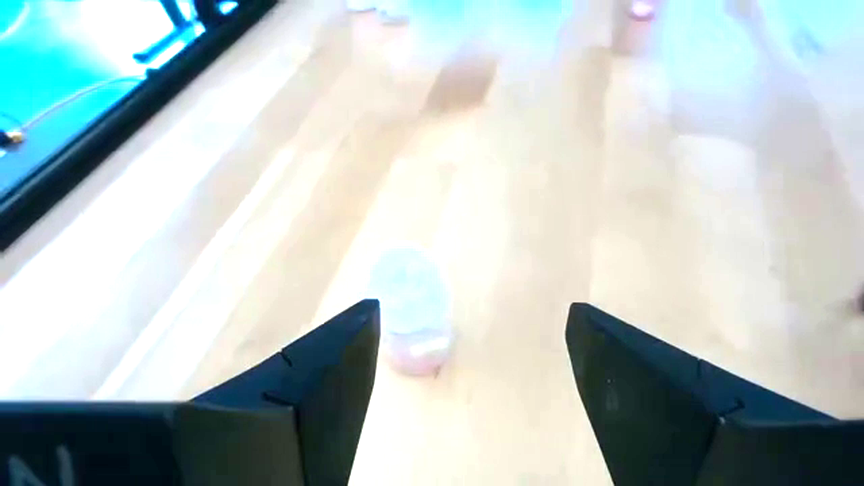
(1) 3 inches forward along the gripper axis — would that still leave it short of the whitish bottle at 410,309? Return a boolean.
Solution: false
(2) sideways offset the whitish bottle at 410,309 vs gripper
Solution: left: 0.8 inches
